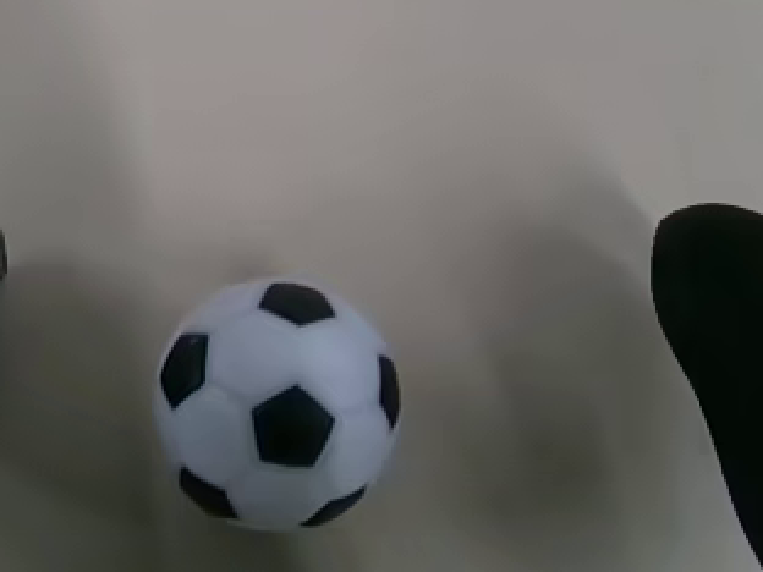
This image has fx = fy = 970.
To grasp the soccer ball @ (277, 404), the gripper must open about 2.1 centimetres.
